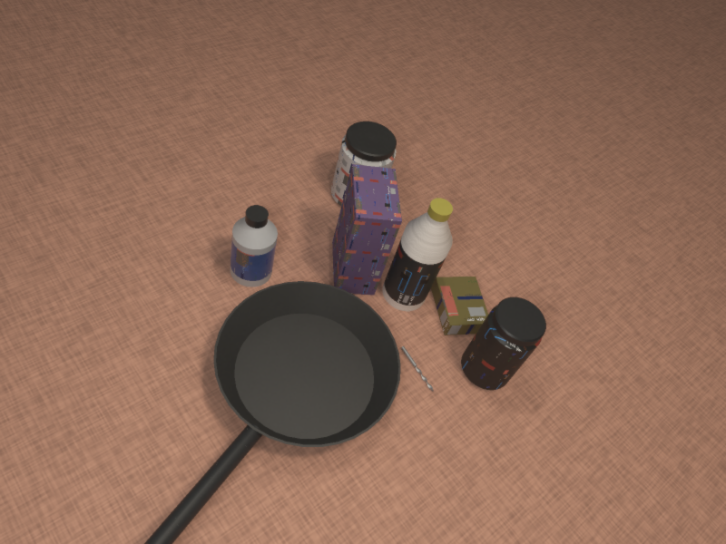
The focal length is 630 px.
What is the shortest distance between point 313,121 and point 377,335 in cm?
47.7

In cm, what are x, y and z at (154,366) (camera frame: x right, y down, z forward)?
(-26.6, 12.1, 80.0)

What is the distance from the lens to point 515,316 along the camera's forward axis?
2.605ft

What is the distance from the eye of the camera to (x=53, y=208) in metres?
0.92

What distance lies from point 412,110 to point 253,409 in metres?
0.70

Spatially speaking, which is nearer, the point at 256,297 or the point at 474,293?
the point at 256,297

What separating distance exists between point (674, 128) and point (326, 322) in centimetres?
97.2

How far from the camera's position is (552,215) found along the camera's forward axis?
3.700 feet

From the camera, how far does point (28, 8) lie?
3.876 feet

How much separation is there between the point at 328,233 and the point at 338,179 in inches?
3.50

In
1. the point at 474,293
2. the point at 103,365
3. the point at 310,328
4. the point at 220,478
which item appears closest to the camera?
the point at 220,478

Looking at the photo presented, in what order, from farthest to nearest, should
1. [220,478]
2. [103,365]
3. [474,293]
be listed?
[474,293] > [103,365] > [220,478]

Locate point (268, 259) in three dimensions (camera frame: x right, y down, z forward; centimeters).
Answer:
(-13.1, -1.7, 86.8)

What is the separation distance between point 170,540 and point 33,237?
1.612 feet

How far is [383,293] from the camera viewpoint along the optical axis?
941mm

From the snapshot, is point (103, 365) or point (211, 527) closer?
point (211, 527)

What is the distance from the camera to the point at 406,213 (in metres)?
1.06

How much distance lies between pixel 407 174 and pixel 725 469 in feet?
2.19

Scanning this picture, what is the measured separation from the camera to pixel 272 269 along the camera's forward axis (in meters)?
0.93

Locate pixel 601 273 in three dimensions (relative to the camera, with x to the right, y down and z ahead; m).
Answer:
(0.404, 0.002, 1.064)

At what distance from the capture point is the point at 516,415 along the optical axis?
86.3 cm

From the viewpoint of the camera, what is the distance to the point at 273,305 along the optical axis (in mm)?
866
